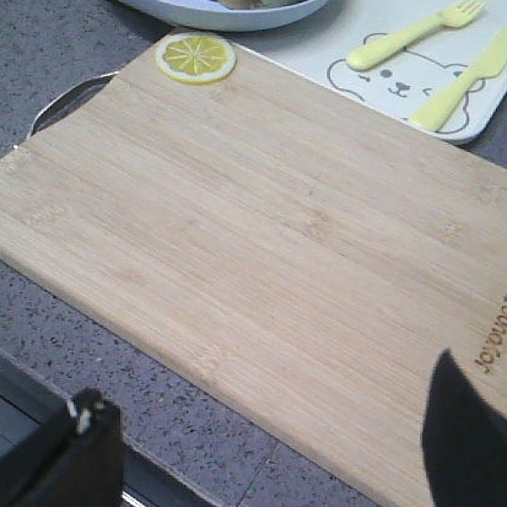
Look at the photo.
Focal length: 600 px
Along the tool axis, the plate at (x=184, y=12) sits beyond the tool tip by 15.4 inches.
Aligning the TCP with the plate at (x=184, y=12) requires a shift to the left.
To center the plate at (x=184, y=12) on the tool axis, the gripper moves 2.3 inches to the left and 3.4 inches up.
